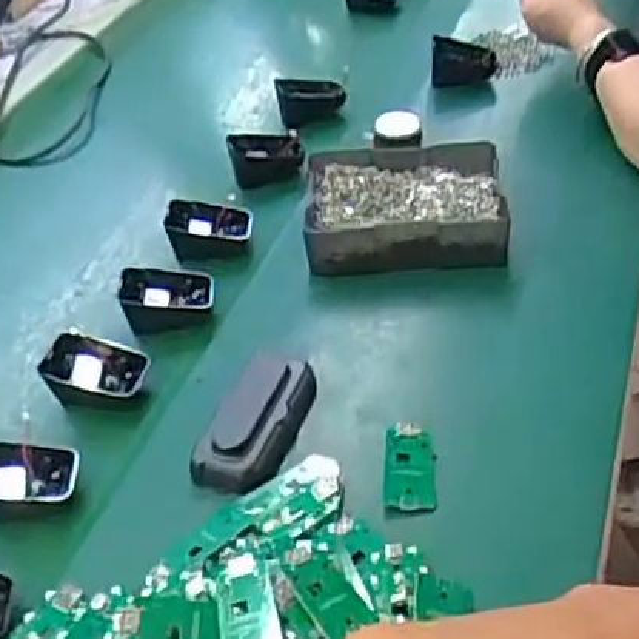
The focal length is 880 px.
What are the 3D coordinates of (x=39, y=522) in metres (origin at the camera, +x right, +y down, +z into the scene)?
(-0.176, 0.128, 0.569)

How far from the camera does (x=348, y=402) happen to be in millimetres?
613

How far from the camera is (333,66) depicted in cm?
114.2

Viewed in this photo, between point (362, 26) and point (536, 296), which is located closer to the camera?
point (536, 296)

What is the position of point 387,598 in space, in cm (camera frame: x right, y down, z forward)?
(3.7, 15.2, 48.1)

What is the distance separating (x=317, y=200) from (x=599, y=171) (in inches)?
9.52

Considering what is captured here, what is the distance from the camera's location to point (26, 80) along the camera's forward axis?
1.258 m

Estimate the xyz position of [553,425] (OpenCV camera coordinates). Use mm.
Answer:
(167, 76, 619)

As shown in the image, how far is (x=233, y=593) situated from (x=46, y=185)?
597 mm

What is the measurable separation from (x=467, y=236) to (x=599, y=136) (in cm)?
20.0

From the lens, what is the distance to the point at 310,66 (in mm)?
1144

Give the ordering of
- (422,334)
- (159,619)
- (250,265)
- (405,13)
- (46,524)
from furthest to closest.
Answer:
(405,13)
(250,265)
(422,334)
(46,524)
(159,619)

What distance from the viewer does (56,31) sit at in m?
1.211

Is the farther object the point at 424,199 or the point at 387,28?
the point at 387,28

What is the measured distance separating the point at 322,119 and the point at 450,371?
14.85 inches

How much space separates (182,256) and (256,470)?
0.256 metres

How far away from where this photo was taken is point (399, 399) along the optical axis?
2.038 feet

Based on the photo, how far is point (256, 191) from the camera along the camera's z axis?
2.661 ft

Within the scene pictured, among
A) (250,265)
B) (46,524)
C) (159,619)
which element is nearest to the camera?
(159,619)

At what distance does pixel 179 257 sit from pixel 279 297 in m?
0.099

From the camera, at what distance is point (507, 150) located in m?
0.793

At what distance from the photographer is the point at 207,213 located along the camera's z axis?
75.6 centimetres

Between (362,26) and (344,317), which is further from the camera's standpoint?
(362,26)
